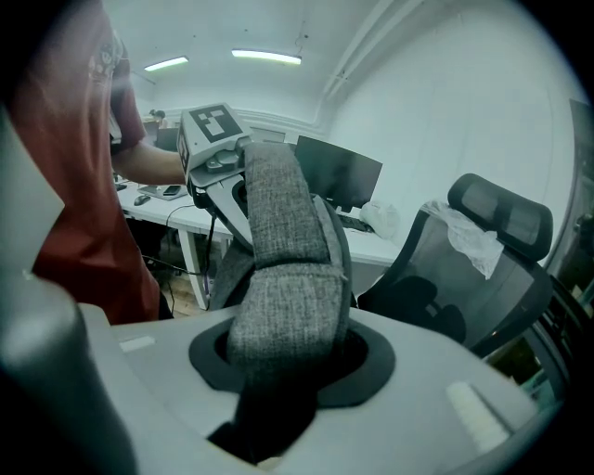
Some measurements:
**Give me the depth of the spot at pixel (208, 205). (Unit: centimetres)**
Maybe 15.6 centimetres.

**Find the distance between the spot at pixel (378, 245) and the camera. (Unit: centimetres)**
About 79.9 centimetres from the camera.

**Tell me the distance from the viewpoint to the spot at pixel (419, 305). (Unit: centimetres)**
About 34.2 centimetres.

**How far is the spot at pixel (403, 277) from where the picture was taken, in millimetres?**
Around 431 millimetres.

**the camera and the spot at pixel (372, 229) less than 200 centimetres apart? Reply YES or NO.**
YES.

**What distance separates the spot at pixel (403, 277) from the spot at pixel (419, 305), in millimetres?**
~115 millimetres

